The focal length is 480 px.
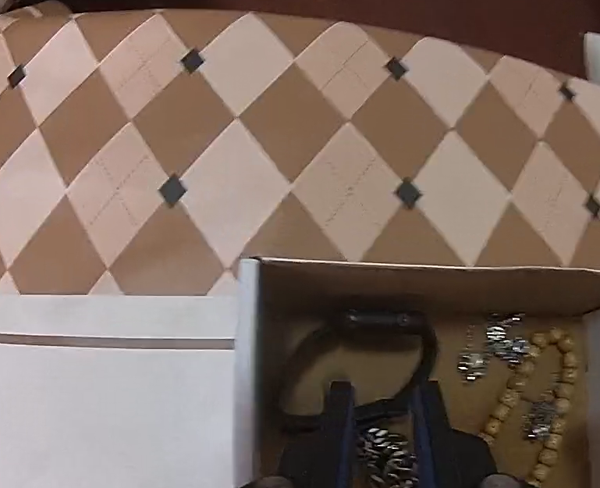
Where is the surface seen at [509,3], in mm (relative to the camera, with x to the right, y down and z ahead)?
(461, -571, 936)

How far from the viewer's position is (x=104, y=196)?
0.234m

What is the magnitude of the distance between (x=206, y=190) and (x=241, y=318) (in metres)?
0.107

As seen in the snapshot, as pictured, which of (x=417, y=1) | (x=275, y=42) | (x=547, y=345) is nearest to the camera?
(x=547, y=345)

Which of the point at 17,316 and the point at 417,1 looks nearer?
the point at 17,316

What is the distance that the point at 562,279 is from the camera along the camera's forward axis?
16.7 centimetres

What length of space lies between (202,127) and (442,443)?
8.20 inches

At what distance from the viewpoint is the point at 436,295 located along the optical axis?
0.607 feet

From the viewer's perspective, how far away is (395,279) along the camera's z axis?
16.6cm

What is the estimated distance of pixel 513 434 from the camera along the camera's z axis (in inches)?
8.01

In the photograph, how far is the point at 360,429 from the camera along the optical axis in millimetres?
198

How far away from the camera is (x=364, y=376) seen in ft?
0.692

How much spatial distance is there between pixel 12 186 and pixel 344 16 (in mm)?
796

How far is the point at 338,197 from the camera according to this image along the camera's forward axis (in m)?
0.241

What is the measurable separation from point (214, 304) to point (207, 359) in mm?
26

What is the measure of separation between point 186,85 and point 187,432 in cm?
18.3

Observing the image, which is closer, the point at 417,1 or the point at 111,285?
the point at 111,285

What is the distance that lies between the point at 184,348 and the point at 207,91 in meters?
0.139

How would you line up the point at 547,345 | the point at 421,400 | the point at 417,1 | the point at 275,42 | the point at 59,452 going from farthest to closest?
1. the point at 417,1
2. the point at 275,42
3. the point at 547,345
4. the point at 59,452
5. the point at 421,400

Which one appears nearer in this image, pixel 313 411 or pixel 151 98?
pixel 313 411

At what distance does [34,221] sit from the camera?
22.8cm

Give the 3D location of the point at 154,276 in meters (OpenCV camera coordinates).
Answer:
(-0.070, 0.015, 0.223)

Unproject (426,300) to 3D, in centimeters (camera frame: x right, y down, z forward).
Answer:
(5.1, 2.3, 19.0)
